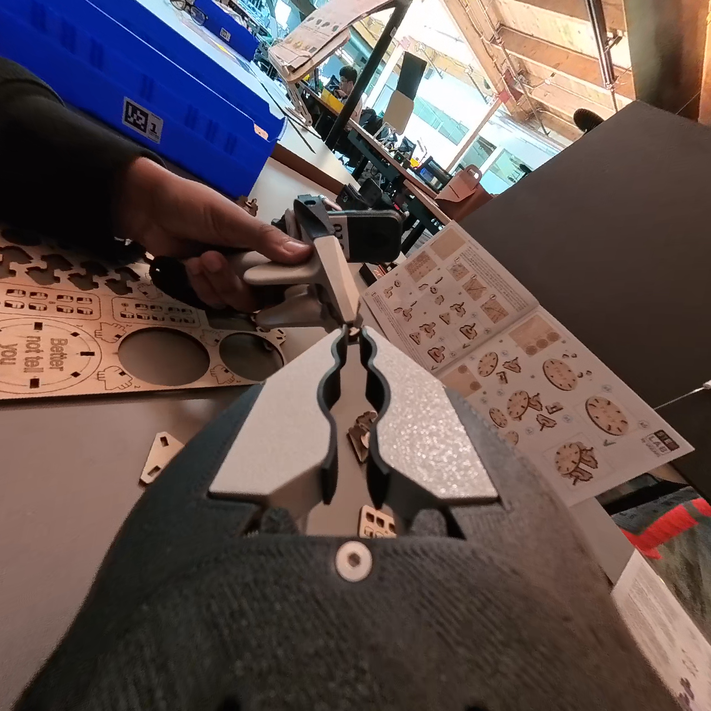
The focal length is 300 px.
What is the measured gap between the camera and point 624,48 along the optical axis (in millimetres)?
3585

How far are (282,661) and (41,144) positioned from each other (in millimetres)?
282

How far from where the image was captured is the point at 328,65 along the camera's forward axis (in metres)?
4.47

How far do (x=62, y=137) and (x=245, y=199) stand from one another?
25.2cm

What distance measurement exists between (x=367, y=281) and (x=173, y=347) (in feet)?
1.18

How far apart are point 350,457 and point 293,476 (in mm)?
187

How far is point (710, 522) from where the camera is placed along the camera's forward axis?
368.5 cm

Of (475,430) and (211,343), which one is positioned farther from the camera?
(211,343)

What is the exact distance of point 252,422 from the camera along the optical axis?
3.21 inches

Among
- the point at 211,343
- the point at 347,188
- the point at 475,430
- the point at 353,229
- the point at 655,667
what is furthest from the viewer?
the point at 347,188

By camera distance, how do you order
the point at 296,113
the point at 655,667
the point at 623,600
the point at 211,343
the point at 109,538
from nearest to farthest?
the point at 109,538 < the point at 211,343 < the point at 655,667 < the point at 623,600 < the point at 296,113

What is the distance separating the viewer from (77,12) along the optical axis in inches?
11.36

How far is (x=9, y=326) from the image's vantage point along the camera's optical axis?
0.16 metres

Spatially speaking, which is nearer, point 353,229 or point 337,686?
point 337,686

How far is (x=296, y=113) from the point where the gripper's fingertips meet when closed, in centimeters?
135.1

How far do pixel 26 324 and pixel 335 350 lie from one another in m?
0.19

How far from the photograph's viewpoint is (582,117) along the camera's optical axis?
8.286 feet

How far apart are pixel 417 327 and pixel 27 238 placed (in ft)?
1.22

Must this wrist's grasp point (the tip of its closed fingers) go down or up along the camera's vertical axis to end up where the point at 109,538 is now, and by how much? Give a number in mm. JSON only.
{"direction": "down", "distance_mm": 97}

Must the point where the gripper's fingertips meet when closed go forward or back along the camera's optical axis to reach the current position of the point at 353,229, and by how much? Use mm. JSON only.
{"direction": "forward", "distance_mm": 117}

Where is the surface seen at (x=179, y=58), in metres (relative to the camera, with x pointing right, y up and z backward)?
(-0.270, 0.456, -0.458)

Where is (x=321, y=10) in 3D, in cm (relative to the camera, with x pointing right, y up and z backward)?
(-11.7, 120.2, -104.0)

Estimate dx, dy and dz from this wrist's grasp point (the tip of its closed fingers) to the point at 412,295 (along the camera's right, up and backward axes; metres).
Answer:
(0.081, 0.071, -0.272)

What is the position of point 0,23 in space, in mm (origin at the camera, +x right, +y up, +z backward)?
(-345, 323, -290)

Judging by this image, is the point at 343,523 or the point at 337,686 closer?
the point at 337,686

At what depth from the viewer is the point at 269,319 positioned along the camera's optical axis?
0.625 ft

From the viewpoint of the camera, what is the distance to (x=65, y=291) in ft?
0.64
